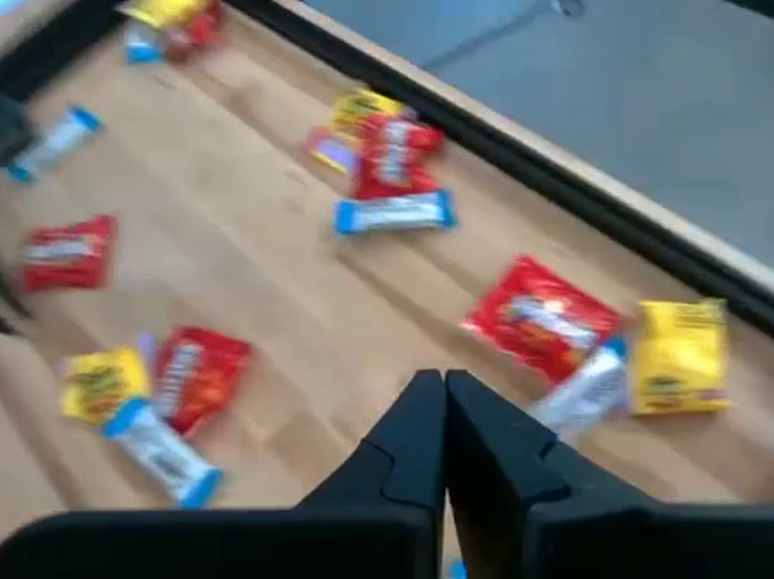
Along the viewing direction, how far away is the red packet near (x=544, y=322)? (in mm) Roughly is fine. Answer in a sentence.
The depth of the red packet near (x=544, y=322) is 378 mm.
Work out whether the red candy near (x=66, y=256) or the yellow wrapper near (x=678, y=373) is the more distant one. Answer in a sentence.
Looking at the red candy near (x=66, y=256) and the yellow wrapper near (x=678, y=373), the one further back is the red candy.
For a 38 mm opening, is the red packet near (x=544, y=322) narrow enough? True or false?
false
How wide must the gripper open to fit around the red candy near (x=66, y=256)? (in mm) Roughly is fine. Answer in a sentence.
Width-wise, the red candy near (x=66, y=256) comes in at 75 mm.
Measure how far the yellow wrapper near (x=678, y=373) and the red packet near (x=544, y=322) are from each other. (in mm) Roughly is fine. Answer in a sentence.
The segment joining the yellow wrapper near (x=678, y=373) and the red packet near (x=544, y=322) has a length of 87 mm.
